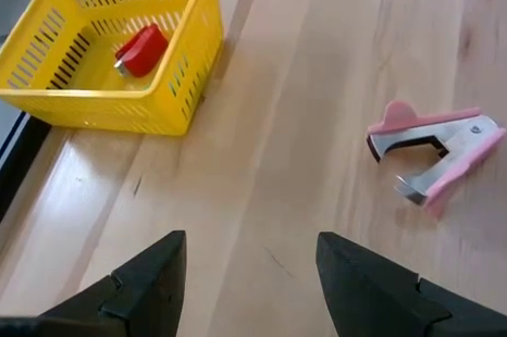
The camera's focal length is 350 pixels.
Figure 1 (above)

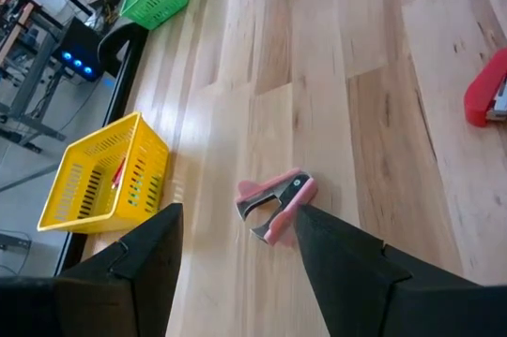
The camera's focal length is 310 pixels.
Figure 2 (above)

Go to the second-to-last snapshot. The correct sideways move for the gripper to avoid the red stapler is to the right.
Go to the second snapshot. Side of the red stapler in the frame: right.
